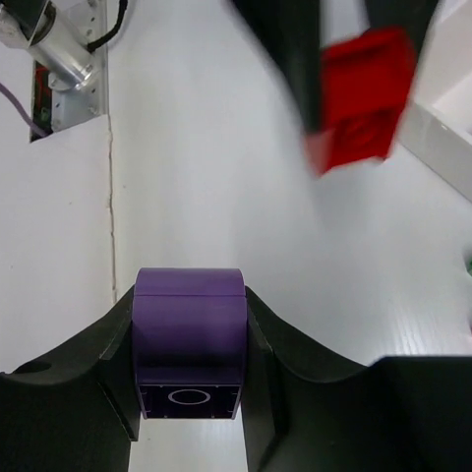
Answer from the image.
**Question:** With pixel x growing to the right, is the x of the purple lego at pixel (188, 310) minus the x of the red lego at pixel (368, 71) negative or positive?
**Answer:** Negative.

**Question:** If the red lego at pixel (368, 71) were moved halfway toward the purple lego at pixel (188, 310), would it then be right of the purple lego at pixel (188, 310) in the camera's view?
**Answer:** Yes.

